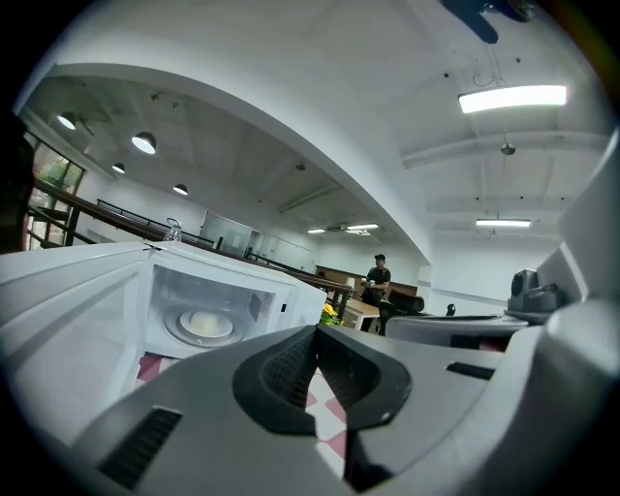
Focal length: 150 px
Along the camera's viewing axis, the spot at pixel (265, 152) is 2.96 m out.
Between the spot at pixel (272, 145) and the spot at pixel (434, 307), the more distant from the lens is the spot at pixel (434, 307).
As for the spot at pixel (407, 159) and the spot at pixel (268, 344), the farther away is the spot at pixel (407, 159).
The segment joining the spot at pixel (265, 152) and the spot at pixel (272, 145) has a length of 0.32 m.
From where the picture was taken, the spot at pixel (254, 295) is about 0.48 m away.
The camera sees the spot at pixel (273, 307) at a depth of 0.36 m.
